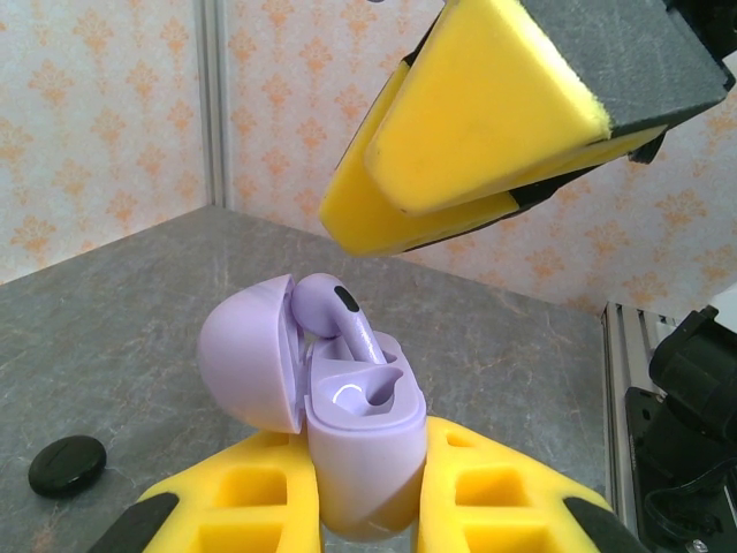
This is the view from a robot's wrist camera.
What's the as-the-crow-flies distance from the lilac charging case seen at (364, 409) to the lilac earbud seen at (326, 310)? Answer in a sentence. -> I get 2.1 cm.
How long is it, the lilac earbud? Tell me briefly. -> Around 2.0 cm long.
